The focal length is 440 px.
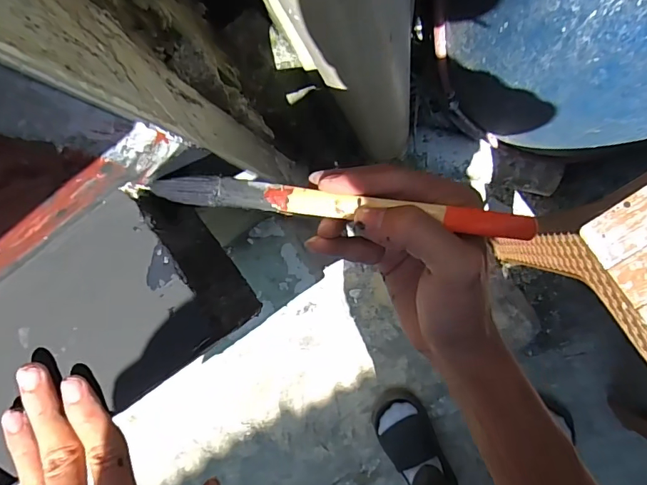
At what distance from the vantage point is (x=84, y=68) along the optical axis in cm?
17.6

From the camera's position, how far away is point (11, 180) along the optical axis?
0.168 meters

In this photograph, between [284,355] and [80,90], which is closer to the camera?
[80,90]

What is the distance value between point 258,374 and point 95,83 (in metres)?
0.955

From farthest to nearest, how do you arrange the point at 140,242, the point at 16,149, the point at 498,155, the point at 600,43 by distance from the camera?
the point at 498,155 > the point at 600,43 > the point at 140,242 > the point at 16,149

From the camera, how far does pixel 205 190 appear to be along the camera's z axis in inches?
9.19

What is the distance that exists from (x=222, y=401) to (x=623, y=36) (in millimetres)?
1022

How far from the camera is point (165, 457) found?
1.096m

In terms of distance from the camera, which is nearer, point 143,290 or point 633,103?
point 143,290

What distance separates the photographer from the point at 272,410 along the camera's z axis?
1.047m

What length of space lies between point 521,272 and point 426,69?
47.2 cm

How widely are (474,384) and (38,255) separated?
9.78 inches

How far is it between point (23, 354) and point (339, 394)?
85.6cm

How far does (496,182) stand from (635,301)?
43.6 cm

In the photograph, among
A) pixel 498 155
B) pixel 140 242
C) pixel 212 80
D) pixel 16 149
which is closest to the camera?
pixel 16 149

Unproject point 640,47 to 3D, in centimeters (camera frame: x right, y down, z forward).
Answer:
(26.7, -16.4, 37.5)

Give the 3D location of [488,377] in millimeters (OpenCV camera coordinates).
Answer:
(91, 74, 244)

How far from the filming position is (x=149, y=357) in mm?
238

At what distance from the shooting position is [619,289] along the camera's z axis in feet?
1.756

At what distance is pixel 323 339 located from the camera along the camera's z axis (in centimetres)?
102.0

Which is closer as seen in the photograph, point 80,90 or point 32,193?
point 80,90

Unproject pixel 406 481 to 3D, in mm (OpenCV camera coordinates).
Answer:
(185, 533, 994)

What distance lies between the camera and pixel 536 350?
968 mm
